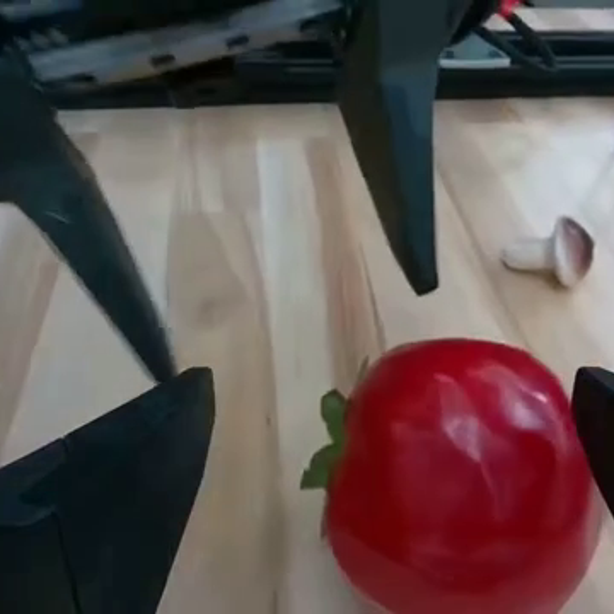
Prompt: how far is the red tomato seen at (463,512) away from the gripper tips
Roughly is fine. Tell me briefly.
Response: Measured from the fingertips, the red tomato seen at (463,512) is 1 inch away.

